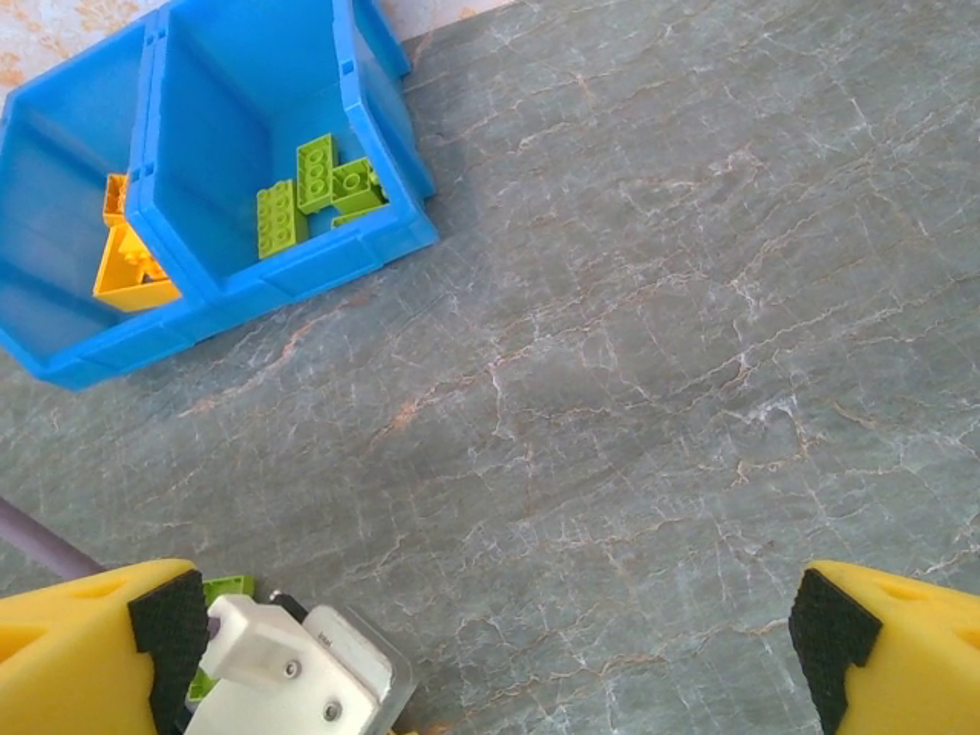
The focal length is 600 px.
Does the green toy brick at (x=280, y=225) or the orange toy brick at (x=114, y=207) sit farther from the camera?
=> The orange toy brick
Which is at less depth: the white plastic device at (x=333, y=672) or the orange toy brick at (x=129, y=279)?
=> The white plastic device
